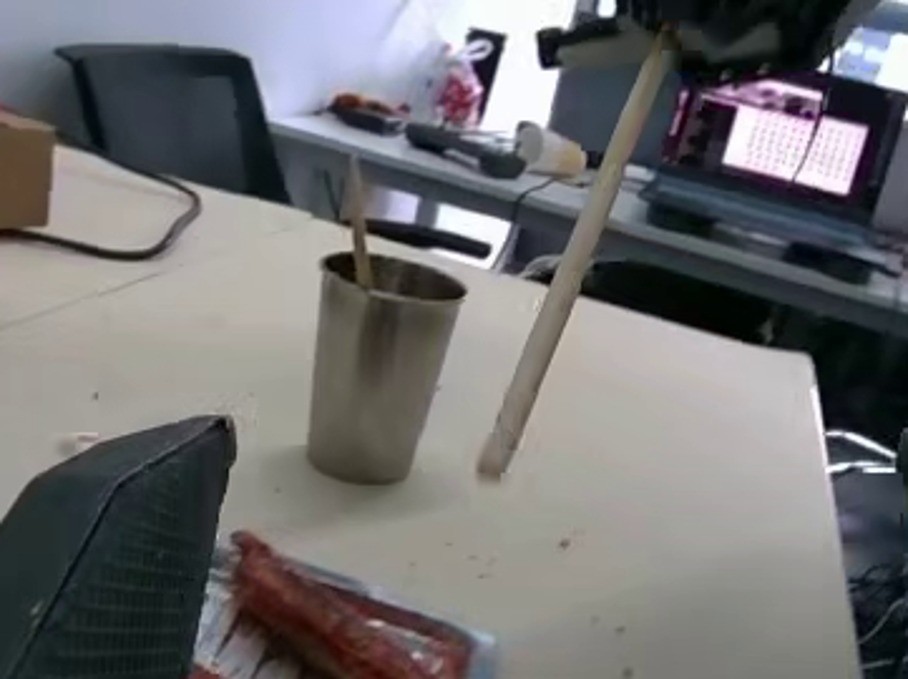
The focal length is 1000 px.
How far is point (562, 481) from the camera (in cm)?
47.1
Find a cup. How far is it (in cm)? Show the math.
Pixel: (381, 368)
Endpoints: (373, 481), (395, 259)
Apparent size = √((395 - 373)² + (481 - 259)²) = 223 px
True size ≈ 10.0 cm
Depth = focal length · true size / apparent size = 1000 · 10.0 / 223 = 44.8 cm
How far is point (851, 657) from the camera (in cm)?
38.0
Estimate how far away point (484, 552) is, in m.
0.394
